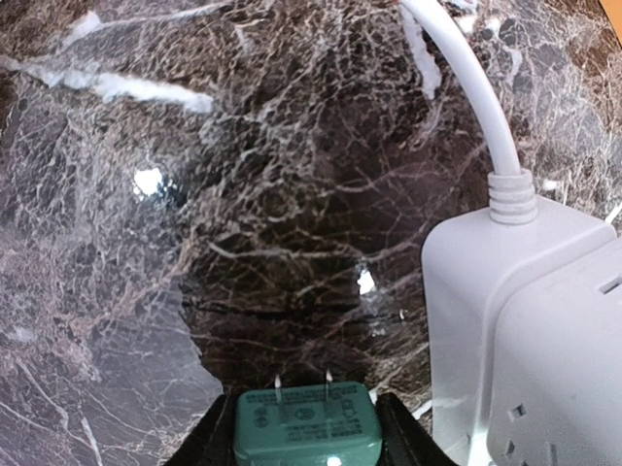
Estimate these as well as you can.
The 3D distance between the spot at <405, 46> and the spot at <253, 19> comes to 3.7 cm.
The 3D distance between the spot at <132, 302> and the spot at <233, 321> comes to 2.9 cm.
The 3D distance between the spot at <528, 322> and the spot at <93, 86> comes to 10.6 cm.
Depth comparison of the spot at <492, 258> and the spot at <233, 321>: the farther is the spot at <233, 321>.
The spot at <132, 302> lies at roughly 8.3 cm from the camera.
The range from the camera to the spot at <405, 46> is 7.0 cm.
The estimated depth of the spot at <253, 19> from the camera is 6.5 cm.
